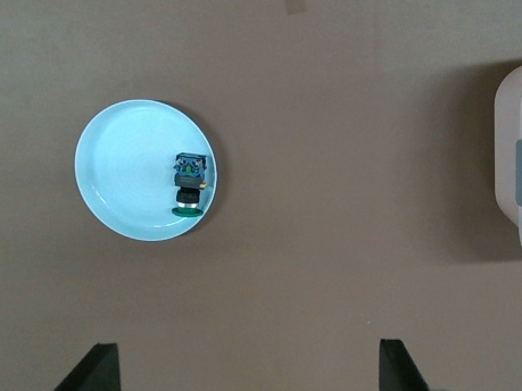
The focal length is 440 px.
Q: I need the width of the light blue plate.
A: ~18.5 centimetres.
